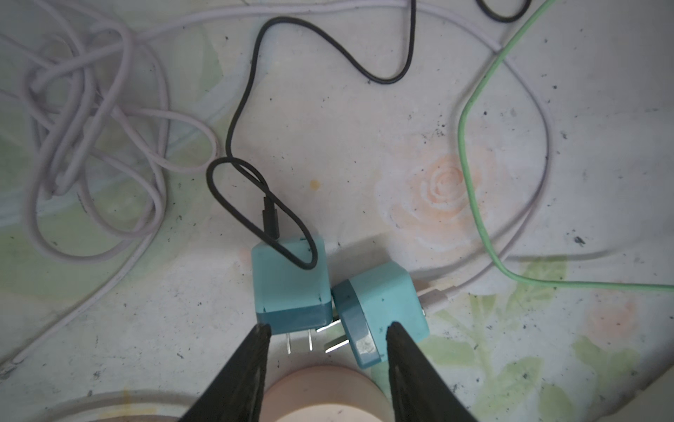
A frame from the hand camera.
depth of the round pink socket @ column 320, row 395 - 13.4cm
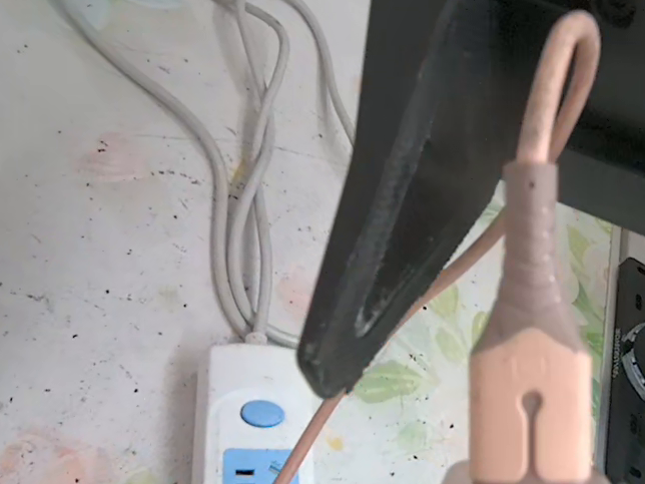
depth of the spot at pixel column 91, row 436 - 34.9cm
